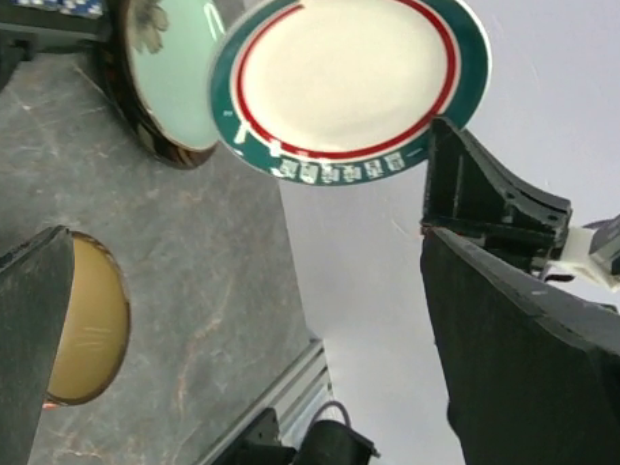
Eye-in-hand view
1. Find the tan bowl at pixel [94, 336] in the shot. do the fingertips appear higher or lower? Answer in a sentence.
In the shot, the fingertips appear higher than the tan bowl at pixel [94, 336].
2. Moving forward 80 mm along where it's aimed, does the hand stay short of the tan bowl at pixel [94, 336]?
Yes.
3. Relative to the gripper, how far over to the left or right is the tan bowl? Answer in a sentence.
The left/right displacement of the tan bowl relative to the tool tip is 116 mm to the left.
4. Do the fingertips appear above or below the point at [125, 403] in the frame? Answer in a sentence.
The fingertips appear above the point at [125, 403] in the frame.
